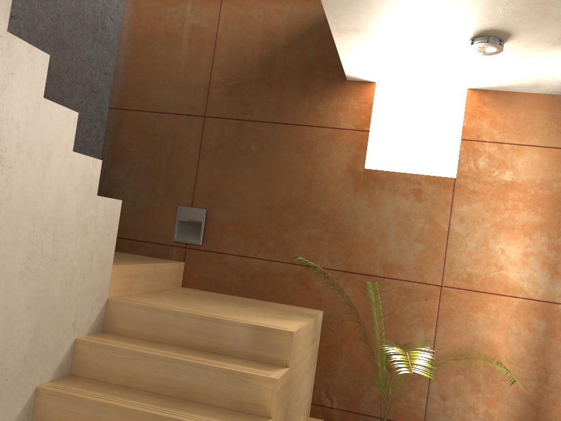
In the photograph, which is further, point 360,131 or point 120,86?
point 120,86

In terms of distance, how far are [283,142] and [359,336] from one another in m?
1.43

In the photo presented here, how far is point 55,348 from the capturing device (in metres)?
2.54

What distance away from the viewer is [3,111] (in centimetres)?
205

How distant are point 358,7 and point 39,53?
145 centimetres

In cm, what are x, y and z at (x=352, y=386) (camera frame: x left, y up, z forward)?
(-48, -117, 359)

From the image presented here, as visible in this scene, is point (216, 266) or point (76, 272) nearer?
point (76, 272)

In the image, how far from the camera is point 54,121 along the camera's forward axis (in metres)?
2.34

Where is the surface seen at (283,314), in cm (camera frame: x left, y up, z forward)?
(-2, -63, 323)

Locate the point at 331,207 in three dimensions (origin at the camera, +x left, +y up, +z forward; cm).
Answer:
(-35, 2, 371)

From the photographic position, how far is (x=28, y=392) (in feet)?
7.84

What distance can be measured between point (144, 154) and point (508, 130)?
2.56 metres

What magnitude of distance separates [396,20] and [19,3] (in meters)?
2.15

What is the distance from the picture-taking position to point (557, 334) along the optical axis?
3.33m

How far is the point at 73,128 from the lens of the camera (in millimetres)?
2475

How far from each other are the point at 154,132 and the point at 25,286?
1992 mm

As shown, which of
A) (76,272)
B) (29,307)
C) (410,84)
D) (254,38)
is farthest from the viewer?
(254,38)

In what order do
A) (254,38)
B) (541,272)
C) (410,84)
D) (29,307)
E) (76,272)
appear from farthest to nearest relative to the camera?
1. (254,38)
2. (410,84)
3. (541,272)
4. (76,272)
5. (29,307)

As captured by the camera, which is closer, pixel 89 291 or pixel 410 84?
pixel 89 291

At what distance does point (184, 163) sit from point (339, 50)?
1.45 meters

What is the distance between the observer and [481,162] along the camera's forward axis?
3.51 meters

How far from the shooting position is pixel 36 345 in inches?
94.6

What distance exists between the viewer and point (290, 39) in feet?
12.7
